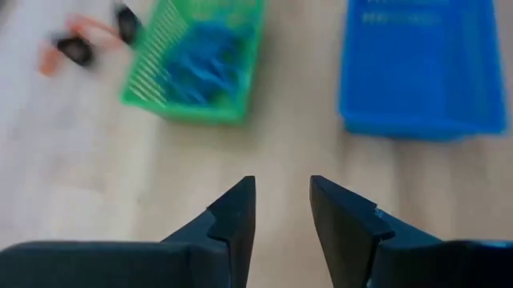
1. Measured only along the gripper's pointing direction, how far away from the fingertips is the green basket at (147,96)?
16 centimetres
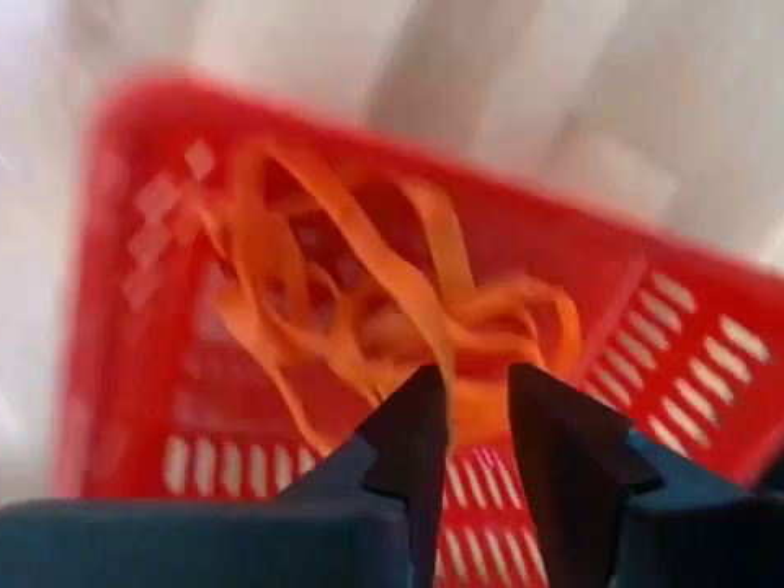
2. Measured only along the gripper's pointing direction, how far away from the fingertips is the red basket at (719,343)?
3 centimetres
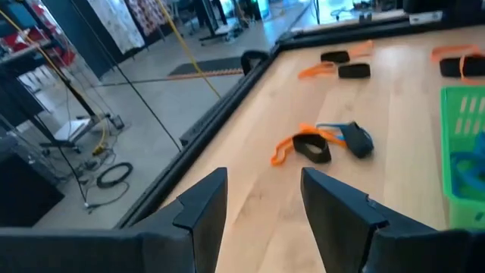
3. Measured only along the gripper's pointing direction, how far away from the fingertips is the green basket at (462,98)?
15 centimetres
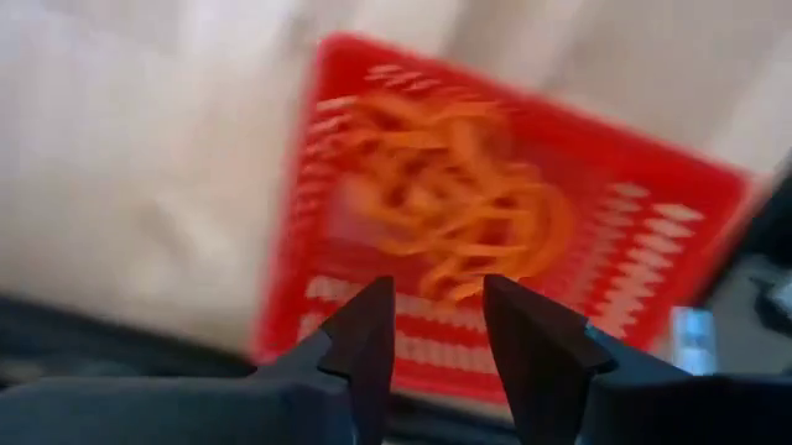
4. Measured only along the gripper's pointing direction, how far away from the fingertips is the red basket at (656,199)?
6 centimetres
